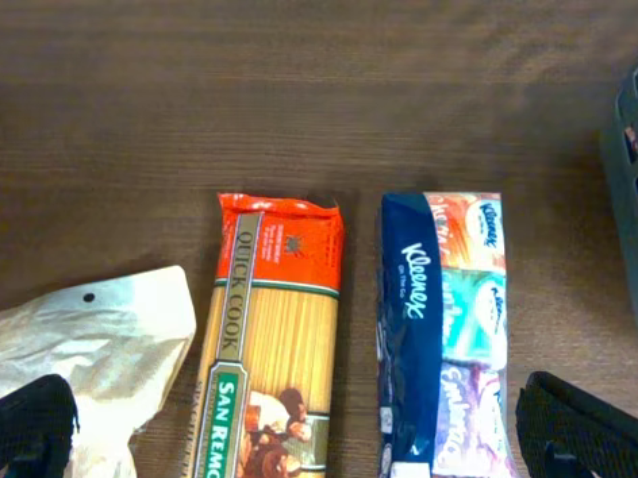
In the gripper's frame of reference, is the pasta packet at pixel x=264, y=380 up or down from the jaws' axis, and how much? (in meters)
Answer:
Down by 0.117 m
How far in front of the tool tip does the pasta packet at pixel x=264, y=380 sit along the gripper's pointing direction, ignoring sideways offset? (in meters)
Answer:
Roughly 0.130 m
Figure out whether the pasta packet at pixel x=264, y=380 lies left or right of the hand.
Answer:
Left
